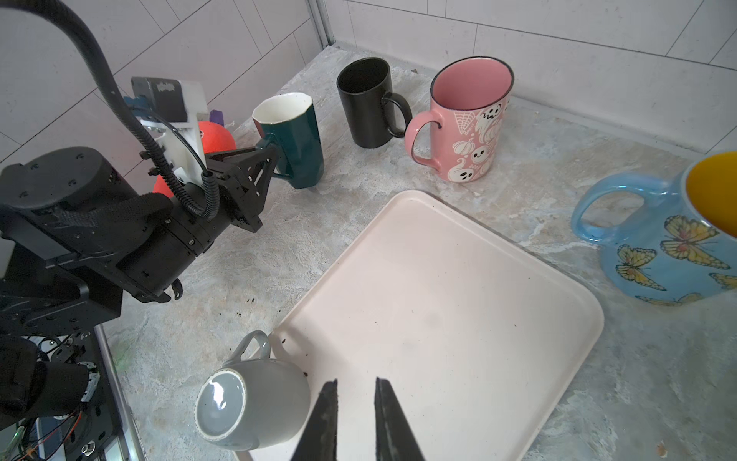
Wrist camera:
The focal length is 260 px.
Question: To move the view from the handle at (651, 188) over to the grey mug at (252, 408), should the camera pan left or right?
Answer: Left.

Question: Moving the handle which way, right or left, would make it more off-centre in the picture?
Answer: Right.

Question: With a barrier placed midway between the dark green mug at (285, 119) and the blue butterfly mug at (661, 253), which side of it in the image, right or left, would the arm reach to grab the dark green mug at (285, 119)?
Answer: Left.

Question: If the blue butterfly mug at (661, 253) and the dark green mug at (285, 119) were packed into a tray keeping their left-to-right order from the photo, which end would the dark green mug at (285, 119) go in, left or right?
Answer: Left.

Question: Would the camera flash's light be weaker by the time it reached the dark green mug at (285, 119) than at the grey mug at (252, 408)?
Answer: Yes.

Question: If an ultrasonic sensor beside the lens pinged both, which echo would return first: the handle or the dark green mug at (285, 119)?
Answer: The handle.

